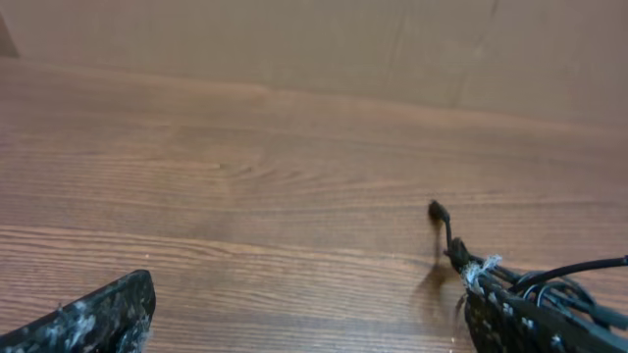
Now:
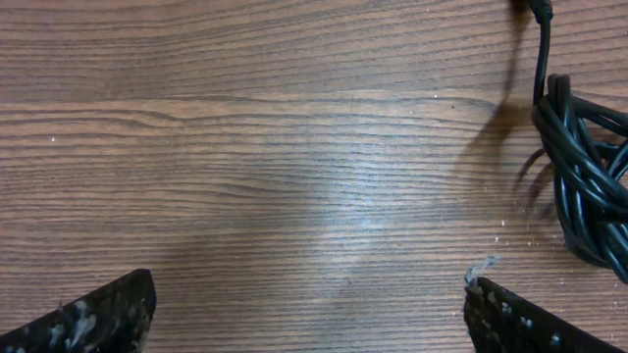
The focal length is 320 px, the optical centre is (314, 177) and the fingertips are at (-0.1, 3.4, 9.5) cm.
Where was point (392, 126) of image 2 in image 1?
[367, 270]
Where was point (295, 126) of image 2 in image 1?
[305, 264]
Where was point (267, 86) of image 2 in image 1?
[288, 241]
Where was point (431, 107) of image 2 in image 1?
[391, 262]
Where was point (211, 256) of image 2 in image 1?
[235, 343]
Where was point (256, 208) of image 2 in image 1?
[273, 312]
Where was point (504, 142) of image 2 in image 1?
[441, 286]
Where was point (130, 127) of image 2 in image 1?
[198, 254]
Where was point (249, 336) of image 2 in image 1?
out of view
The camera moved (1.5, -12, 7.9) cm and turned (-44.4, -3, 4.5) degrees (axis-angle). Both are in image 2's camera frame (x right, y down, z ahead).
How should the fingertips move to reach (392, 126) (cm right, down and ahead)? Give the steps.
Same point in image 1: (367, 270)
Lens distortion: small
Without the rotation = (367, 270) rotated by (44.4, 3, -4.5) degrees = (388, -1)
Shift in y = -1 - 126 = -127 px
Pixels from centre = -1 - 177 = -178 px
Depth = (focal length · move down - pixels from centre · move ahead) / shift = (320 · (-12) - (-178) · 7.9) / (-127) = (-3840 - (-1406.2)) / (-127) = -2433.8 / (-127) = 19.2 cm
Right of the camera = (x - centre x) · depth / focal length = (392 - 314) · 19.2 / 320 = 4.7 cm
Down from the camera = (y - centre y) · depth / focal length = (126 - 177) · 19.2 / 320 = -3.1 cm
Offset = (right, down, depth) - fingertips = (4.7, -3.1, 19.2) - (-0.1, 3.4, 9.5) = (4.8, -6.5, 9.7) cm
Is that point where the fingertips would close? no
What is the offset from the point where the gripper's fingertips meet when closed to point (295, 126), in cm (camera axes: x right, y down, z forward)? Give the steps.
Same point in image 1: (305, 264)
Lens distortion: small
Without the rotation = (305, 264) rotated by (44.4, 3, -4.5) degrees = (319, -2)
Shift in y = -2 - 126 = -128 px
Pixels from centre = -2 - 177 = -179 px
Depth = (focal length · move down - pixels from centre · move ahead) / shift = (320 · (-12) - (-179) · 7.9) / (-128) = (-3840 - (-1414.1)) / (-128) = -2425.9 / (-128) = 19.0 cm
Right of the camera = (x - centre x) · depth / focal length = (295 - 314) · 19.0 / 320 = -1.1 cm
Down from the camera = (y - centre y) · depth / focal length = (126 - 177) · 19.0 / 320 = -3.0 cm
Offset = (right, down, depth) - fingertips = (-1.1, -3.0, 19.0) - (-0.1, 3.4, 9.5) = (-1.0, -6.4, 9.5) cm
Is that point where the fingertips would close? no
